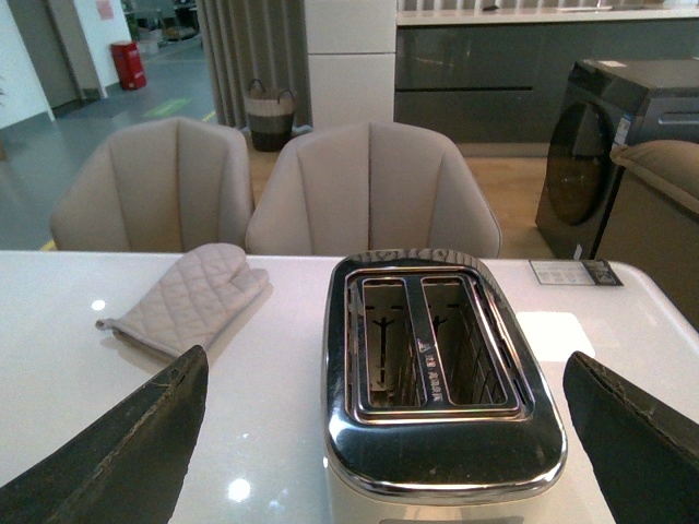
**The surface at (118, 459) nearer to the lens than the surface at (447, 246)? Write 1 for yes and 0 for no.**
1

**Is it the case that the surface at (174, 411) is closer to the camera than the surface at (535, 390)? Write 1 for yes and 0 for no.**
1

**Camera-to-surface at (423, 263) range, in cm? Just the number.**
41.0

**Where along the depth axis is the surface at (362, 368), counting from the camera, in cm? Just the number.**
30.8

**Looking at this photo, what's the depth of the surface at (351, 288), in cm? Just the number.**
39.2

